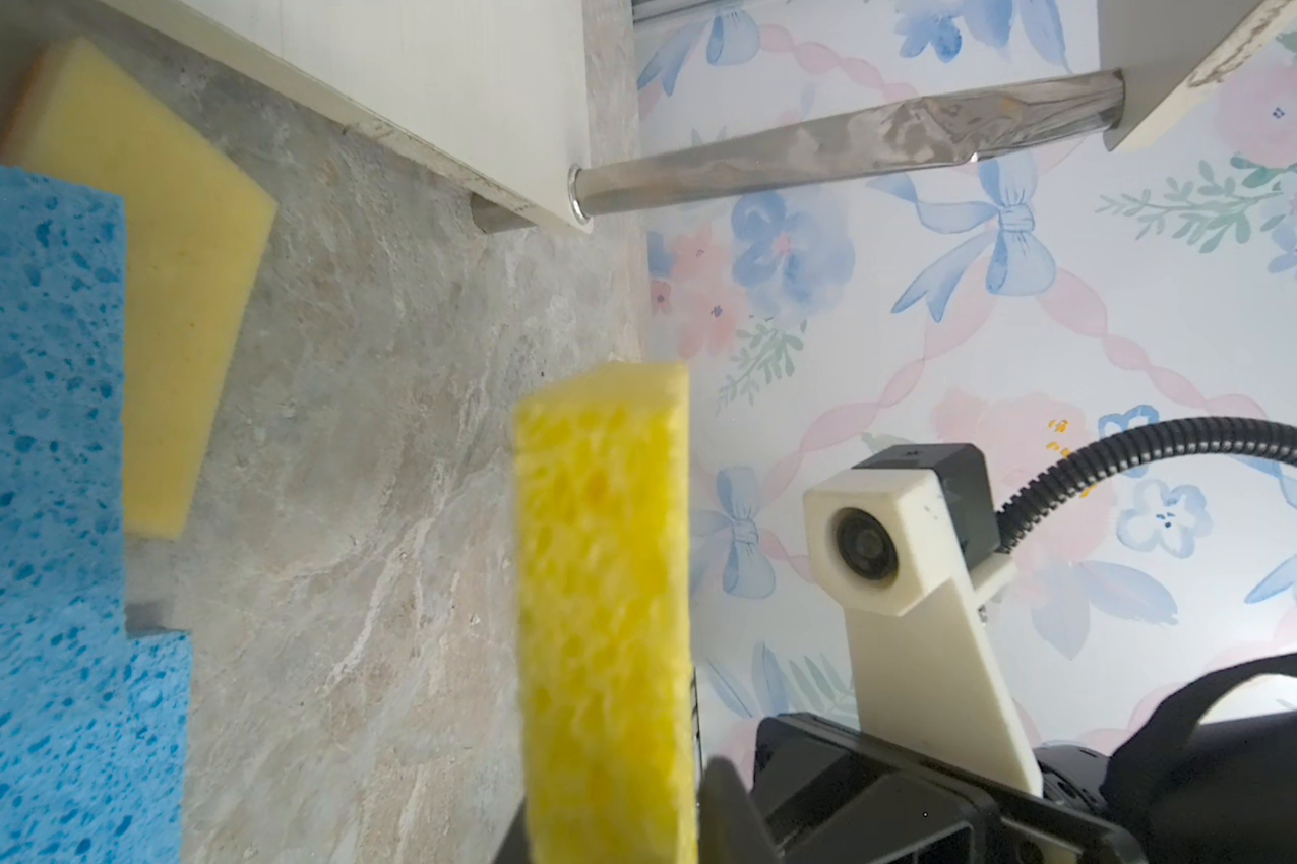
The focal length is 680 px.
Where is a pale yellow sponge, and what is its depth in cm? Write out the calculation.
Location: (579, 762)
Opposite edges: (521, 682), (689, 679)
Apparent size = √((689 − 521)² + (682 − 679)²) = 168 px
Physical size ≈ 1.7 cm
Depth = focal length × physical size ÷ apparent size = 680 × 1.7 ÷ 168 = 6.9 cm
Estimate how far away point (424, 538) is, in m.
0.349
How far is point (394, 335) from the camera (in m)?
0.337
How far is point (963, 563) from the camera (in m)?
0.175
